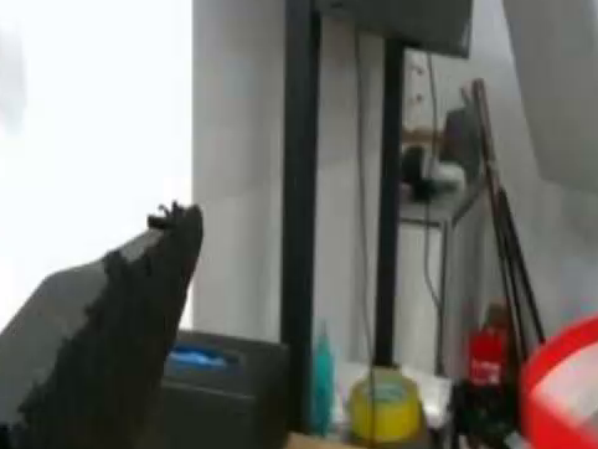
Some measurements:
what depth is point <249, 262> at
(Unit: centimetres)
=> That's 98.5 cm.
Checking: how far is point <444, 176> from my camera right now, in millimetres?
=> That's 2167 mm.
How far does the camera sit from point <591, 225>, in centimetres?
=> I'd estimate 264.9 cm.
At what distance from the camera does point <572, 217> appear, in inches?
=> Around 105.7 in.
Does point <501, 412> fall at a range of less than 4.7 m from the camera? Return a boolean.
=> true
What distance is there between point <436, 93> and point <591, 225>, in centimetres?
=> It comes to 87.5 cm.
